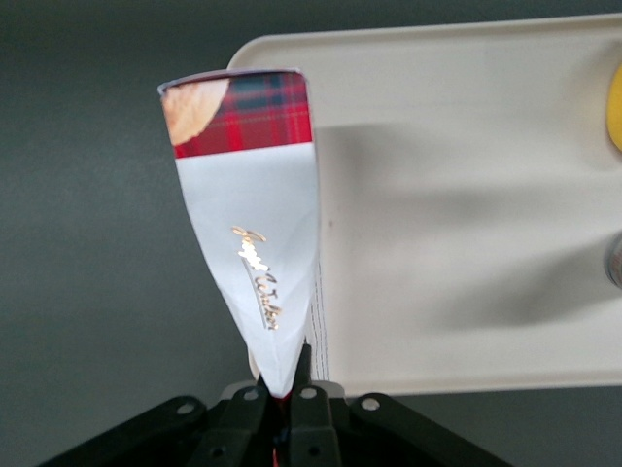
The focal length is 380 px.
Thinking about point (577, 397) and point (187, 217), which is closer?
point (187, 217)

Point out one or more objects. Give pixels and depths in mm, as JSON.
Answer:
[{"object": "tray", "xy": [466, 195], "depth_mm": 276}, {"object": "box", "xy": [248, 224], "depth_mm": 119}]

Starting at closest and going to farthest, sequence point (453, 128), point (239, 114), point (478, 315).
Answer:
point (239, 114)
point (453, 128)
point (478, 315)

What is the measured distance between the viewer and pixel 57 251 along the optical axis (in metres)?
0.290

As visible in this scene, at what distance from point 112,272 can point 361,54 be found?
0.807 ft

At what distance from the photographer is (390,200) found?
277mm

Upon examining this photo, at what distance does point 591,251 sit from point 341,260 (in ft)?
0.617

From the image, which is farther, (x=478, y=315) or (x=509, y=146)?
(x=478, y=315)

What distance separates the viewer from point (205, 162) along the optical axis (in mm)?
115

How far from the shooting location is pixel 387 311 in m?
0.293

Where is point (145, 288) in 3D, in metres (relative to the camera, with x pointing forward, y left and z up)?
(0.294, 0.132, -0.039)

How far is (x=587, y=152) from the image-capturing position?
0.268 meters

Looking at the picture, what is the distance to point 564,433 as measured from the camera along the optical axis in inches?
12.31

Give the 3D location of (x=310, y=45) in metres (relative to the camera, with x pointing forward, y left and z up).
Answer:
(0.257, 0.002, 0.132)

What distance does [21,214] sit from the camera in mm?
285

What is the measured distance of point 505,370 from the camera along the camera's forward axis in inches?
11.87

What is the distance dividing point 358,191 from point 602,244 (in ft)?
0.617

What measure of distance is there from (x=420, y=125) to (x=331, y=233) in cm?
10.0
